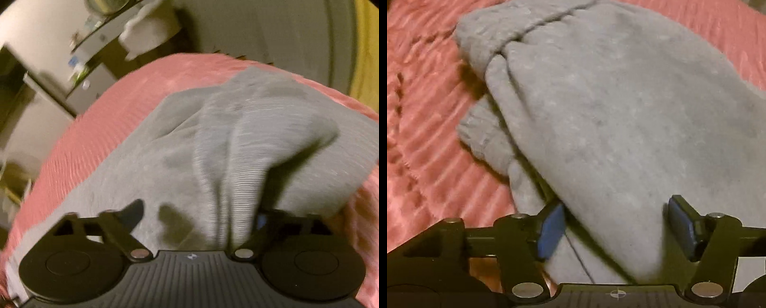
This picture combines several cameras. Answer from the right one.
Does the pink bed at <392, 143> lie beyond 12 cm of the camera?
yes
Estimate the real-world distance between the pink bed at <392, 143> and the surface at <635, 183>.
about 16.4 cm
what is distance of the surface at <417, 195> to the camera
about 16.9 cm
Is the surface at <414, 79> nearer the camera than the surface at <635, 183>, or is it the reverse?
the surface at <635, 183>
Tell me how far into the scene the surface at <390, 79> sits, measured from the camera.
about 20.9 cm
What depth would a depth sensor at the camera report for the surface at <724, 32>?
about 31.5 cm
Estimate the distance that separates the surface at <417, 195> and the surface at <724, 32>.
about 35.3 cm
